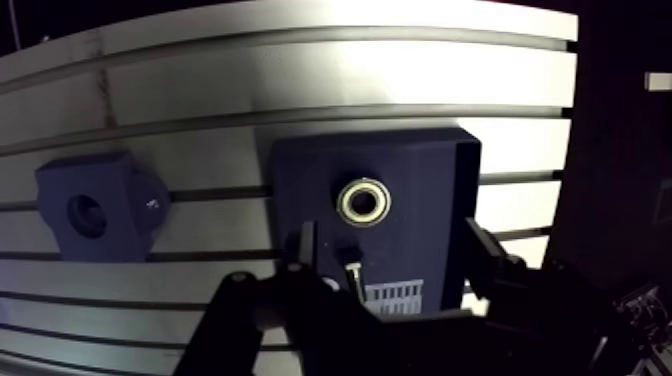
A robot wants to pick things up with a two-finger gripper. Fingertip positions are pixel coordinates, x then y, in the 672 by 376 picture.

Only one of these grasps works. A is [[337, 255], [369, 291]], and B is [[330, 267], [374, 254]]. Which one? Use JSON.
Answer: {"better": "B", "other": "slips"}

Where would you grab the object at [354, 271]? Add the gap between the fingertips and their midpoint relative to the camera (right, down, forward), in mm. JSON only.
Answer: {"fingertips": [[319, 271], [385, 251]], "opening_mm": 49, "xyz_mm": [22, 49, 266]}

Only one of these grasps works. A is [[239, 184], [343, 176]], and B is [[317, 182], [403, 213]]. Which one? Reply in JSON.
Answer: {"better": "B", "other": "finger_hits_object"}

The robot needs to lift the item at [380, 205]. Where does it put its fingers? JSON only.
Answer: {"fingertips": [[322, 212], [401, 184]]}

